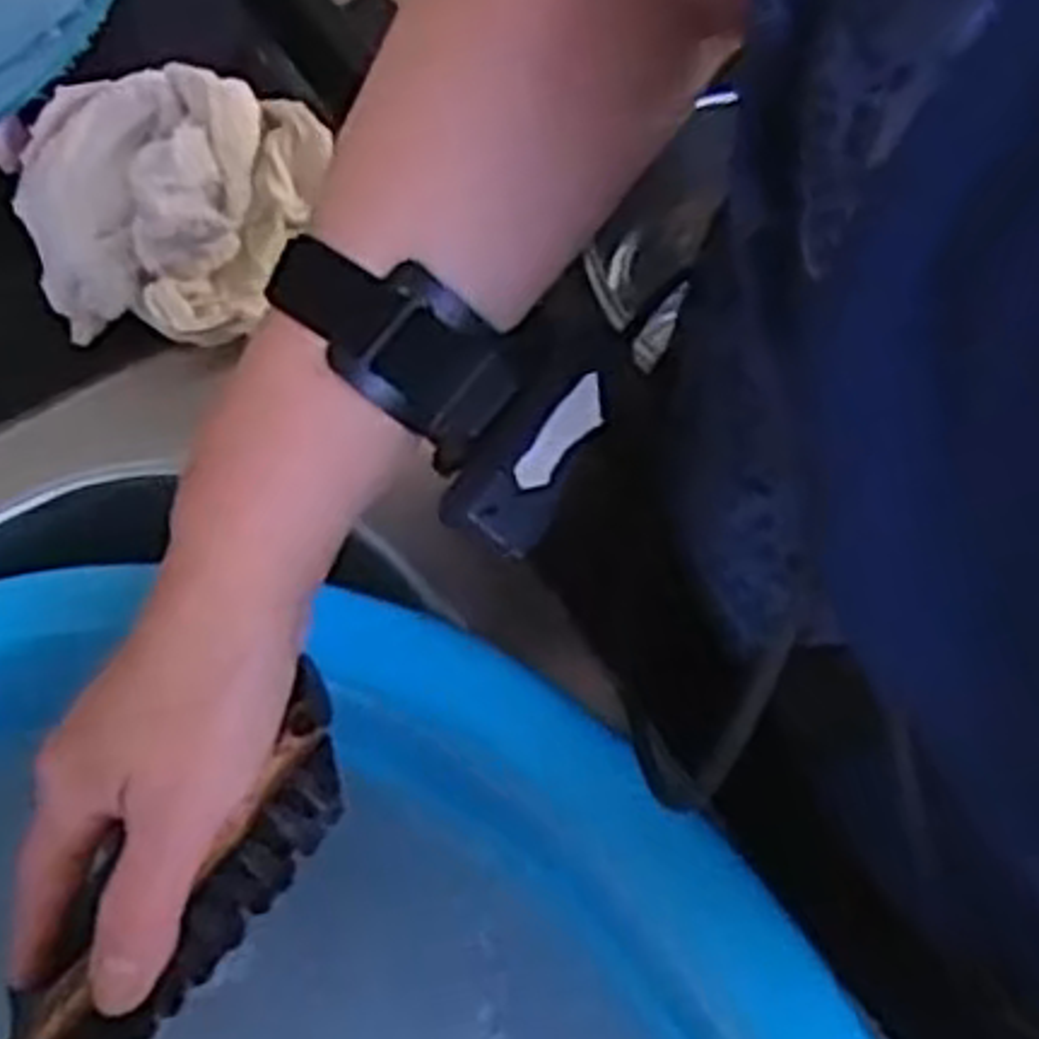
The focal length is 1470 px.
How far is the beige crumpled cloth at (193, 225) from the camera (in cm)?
53.0
